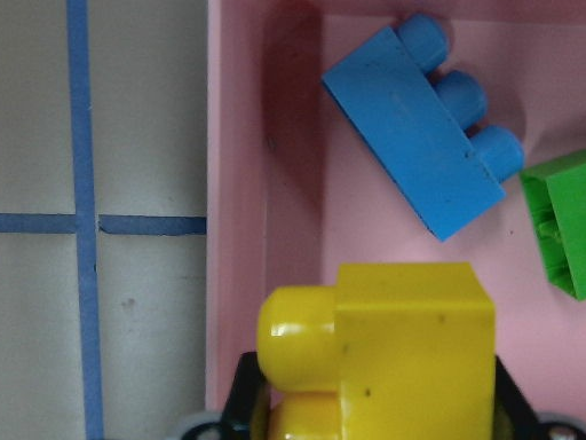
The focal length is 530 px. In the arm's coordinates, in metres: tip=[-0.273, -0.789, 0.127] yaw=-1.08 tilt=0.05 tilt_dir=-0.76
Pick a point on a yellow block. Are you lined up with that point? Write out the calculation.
Yellow block: pixel (406, 355)
Where the gripper would land: (376, 376)
Offset right in the picture ≈ 0.003 m
Offset up in the picture ≈ 0.021 m
Picture right, in the arm's axes = (cos(yaw), sin(yaw)) = (cos(-1.08), sin(-1.08)) = (0.471, -0.882)
Picture up, in the arm's axes = (-sin(yaw), cos(yaw)) = (0.882, 0.471)
Move = offset right × picture right + offset up × picture up = 0.003 × (0.471, -0.882) + 0.021 × (0.882, 0.471) = (0.020, 0.007) m
Target = tip + move = (-0.273, -0.789) + (0.020, 0.007) = (-0.253, -0.782) m
Length of the move = √(0.020² + 0.007²) = 0.021 m
Lined up (within 0.02 m)? 0.021 ≥ 0.02, so no
